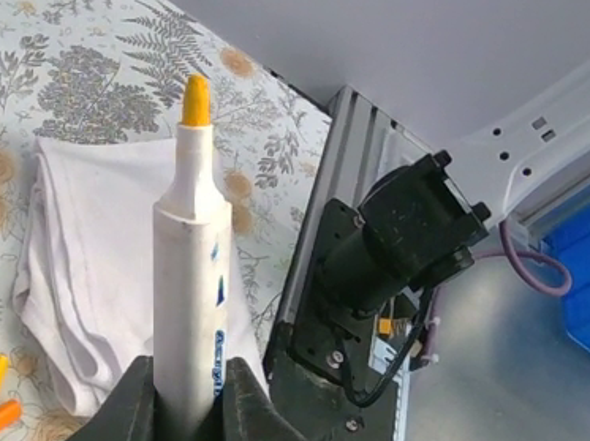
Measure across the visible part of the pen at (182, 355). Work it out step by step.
True span: about 1.1 cm
Opposite edges: (154, 355), (222, 355)
Span in pixels = 222 - 154 = 68 px
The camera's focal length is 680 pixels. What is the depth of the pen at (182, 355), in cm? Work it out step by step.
Depth = focal length * true span / span in pixels = 680 * 1.1 / 68 = 11.0 cm
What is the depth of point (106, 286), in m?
0.451
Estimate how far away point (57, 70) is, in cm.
57.1
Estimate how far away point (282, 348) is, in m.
0.529
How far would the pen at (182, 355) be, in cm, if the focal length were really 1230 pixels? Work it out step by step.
Depth = focal length * true span / span in pixels = 1230 * 1.1 / 68 = 19.9 cm
